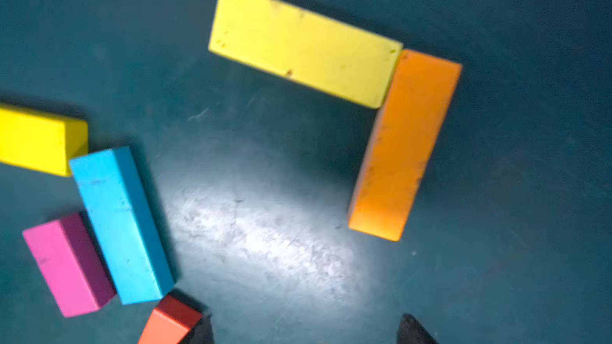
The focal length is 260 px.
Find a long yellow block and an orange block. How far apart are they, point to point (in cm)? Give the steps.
Long yellow block: pixel (304, 43), depth ≈ 12.6 cm
Orange block: pixel (404, 145), depth ≈ 13.2 cm
Gap across the image ≈ 6.8 cm
Depth gap = 13.2 - 12.6 = 0.6 cm
Distance = sqrt(gap across the image^2 + depth gap^2) = sqrt(6.8^2 + 0.6^2) = 6.8 cm
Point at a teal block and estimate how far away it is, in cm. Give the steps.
Position in the image: (120, 226)
Edge pixels: (98, 152), (150, 301)
Span in pixels = sqrt((150 - 98)^2 + (301 - 152)^2) = 158 px
Physical span ≈ 8.9 cm
Depth = focal length * physical span / span in pixels = 260 * 8.9 / 158 = 14.6 cm
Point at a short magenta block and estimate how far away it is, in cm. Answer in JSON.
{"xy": [64, 266], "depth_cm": 16.5}
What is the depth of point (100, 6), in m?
0.144
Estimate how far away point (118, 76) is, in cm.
15.1
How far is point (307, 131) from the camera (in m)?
0.148
